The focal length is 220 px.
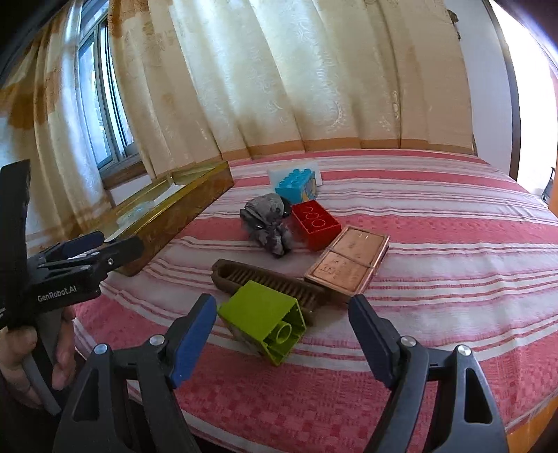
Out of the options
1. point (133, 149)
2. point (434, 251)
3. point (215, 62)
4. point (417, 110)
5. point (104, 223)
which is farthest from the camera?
point (133, 149)

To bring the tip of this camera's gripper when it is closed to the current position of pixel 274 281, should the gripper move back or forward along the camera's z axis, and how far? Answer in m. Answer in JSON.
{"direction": "forward", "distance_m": 0.023}

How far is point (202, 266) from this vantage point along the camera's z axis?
20.7 cm

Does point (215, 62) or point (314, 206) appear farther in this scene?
point (215, 62)

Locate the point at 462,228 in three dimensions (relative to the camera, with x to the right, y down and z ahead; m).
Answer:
(0.199, -0.013, 0.174)

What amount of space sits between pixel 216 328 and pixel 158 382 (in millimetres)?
97

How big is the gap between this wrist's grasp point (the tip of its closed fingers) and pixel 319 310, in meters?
0.030

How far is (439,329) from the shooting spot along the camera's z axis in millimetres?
102

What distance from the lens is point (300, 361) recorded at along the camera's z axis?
0.112m

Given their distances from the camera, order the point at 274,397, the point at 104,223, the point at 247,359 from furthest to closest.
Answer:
the point at 104,223, the point at 247,359, the point at 274,397

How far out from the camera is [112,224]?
330 millimetres

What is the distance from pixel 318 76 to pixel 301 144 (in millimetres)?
193

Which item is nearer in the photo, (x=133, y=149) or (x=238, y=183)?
(x=238, y=183)

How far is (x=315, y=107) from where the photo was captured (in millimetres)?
462

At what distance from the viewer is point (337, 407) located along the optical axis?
8.4 cm

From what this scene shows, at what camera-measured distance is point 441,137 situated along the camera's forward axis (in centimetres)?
41.0

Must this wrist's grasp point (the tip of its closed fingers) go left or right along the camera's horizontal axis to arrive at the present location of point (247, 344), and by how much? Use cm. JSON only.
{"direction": "left", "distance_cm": 2.2}

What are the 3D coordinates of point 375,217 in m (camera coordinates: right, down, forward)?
(0.106, -0.026, 0.225)

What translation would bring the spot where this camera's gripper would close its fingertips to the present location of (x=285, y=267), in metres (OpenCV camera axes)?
(0.002, -0.013, 0.056)

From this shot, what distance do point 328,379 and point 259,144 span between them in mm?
586

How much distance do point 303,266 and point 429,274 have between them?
0.353 ft

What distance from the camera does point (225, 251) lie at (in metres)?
0.223

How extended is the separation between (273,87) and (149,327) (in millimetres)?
545

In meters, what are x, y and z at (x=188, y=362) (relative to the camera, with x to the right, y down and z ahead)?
(-0.037, 0.049, 0.069)

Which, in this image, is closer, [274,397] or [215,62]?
[274,397]

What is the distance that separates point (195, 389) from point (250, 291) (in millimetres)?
75

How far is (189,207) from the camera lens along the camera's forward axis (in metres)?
0.304
